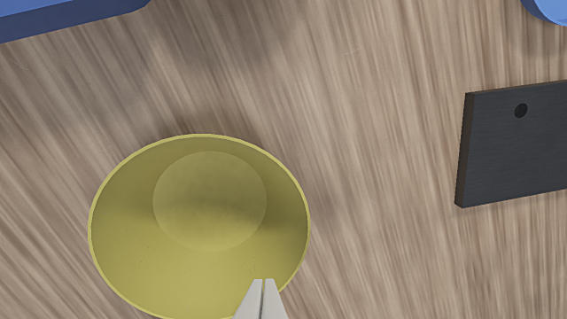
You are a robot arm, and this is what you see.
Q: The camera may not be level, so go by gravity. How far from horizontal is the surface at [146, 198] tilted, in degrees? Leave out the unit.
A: 62
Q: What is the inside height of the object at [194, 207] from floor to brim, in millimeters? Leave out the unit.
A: 38
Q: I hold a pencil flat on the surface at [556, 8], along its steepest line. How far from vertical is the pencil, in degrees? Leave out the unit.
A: 90
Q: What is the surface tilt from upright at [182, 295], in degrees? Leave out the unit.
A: 24
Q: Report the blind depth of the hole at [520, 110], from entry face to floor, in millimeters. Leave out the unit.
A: 6
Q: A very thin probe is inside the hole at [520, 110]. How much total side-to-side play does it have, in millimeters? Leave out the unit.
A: 10
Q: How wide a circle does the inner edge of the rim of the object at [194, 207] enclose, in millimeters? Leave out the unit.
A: 105
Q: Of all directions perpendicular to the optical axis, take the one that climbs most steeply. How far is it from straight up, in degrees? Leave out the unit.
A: 70
